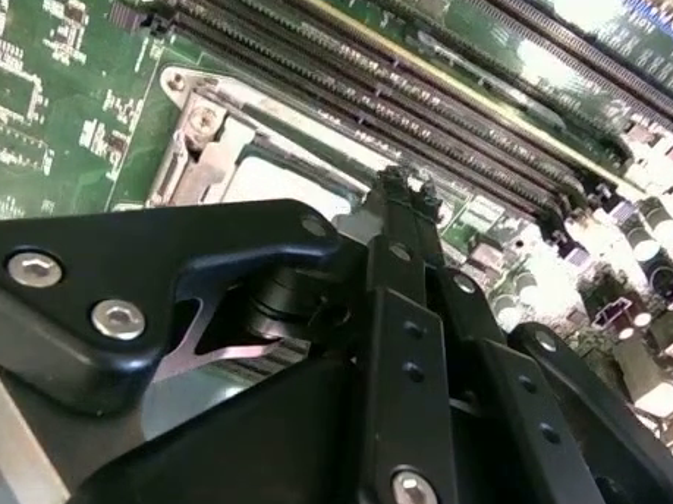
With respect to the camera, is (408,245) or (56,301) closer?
(56,301)

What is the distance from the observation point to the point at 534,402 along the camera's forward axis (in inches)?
3.39

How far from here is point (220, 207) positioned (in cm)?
10.5

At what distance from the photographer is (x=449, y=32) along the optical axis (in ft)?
0.53

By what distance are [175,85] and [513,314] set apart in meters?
0.14

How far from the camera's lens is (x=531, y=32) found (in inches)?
5.91

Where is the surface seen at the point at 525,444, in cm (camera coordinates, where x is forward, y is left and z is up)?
(7.7, -2.5, -2.6)

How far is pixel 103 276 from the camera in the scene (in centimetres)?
7.8

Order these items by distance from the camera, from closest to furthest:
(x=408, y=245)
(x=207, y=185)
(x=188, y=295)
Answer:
1. (x=188, y=295)
2. (x=408, y=245)
3. (x=207, y=185)

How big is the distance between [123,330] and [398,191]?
9.0 cm

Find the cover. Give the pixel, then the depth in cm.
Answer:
[203, 151], 18.6 cm

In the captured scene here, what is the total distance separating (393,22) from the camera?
147mm

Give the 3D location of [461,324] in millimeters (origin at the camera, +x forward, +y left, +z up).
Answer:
(107, -23, -13)

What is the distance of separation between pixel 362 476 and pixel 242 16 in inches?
5.31

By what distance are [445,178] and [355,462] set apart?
0.14 m

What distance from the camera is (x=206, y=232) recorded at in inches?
3.80

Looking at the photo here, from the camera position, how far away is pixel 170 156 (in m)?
0.19

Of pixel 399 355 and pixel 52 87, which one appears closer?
pixel 399 355
